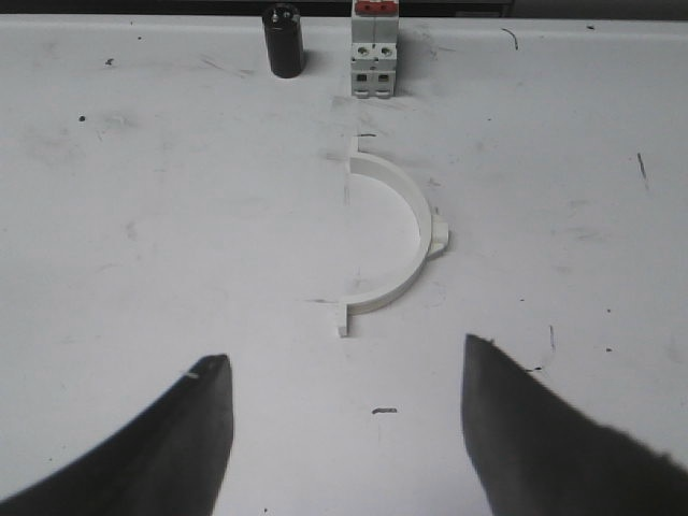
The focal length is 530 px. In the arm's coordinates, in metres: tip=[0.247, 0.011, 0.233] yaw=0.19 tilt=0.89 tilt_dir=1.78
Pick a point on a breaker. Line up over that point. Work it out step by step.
Breaker: pixel (367, 81)
Where the gripper would land: (366, 495)
Error right in the image ≈ 0.012 m
Error up in the image ≈ 0.300 m
Image right, in the arm's axes = (cos(yaw), sin(yaw)) = (cos(0.19), sin(0.19)) = (0.982, 0.189)
Image up, in the arm's axes = (-sin(yaw), cos(yaw)) = (-0.189, 0.982)
Move = error right · image right + error up · image up = 0.012 · (0.982, 0.189) + 0.300 · (-0.189, 0.982) = (-0.045, 0.297) m
New position = tip + move = (0.247, 0.011) + (-0.045, 0.297) = (0.202, 0.308) m
Length of the move = √((-0.045)² + 0.297²) = 0.300 m
Lined up before the move (within 0.02 m)? 0.300 ≥ 0.02, so no
